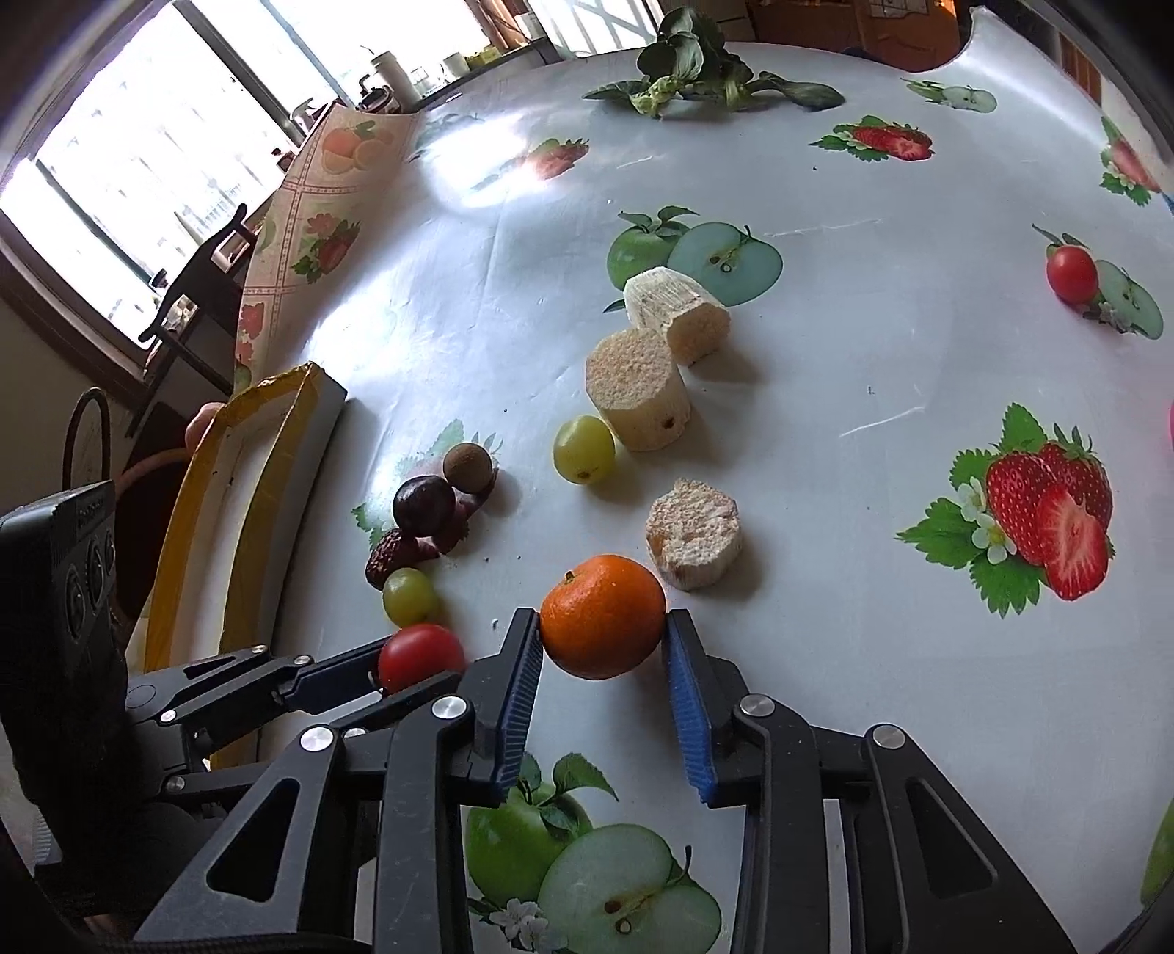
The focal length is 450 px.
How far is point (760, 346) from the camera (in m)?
0.170
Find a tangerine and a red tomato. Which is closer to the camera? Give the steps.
Tangerine: pixel (601, 621), depth ≈ 10.9 cm
Red tomato: pixel (422, 650), depth ≈ 14.5 cm
Comparison: 10.9 < 14.5
Closer: tangerine
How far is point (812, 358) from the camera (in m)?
0.158
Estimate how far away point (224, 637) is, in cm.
17.4
